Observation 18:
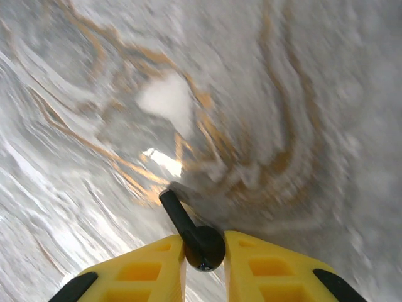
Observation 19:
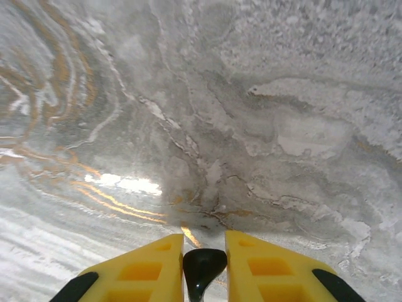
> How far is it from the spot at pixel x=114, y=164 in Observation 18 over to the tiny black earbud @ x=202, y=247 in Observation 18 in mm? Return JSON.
{"estimate_mm": 46}
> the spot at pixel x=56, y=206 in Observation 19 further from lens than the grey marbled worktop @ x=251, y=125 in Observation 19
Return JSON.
{"estimate": true}
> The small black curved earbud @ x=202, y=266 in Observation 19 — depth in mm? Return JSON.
{"estimate_mm": 85}
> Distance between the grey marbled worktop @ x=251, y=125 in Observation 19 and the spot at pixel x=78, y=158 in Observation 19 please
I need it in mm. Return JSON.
{"estimate_mm": 69}
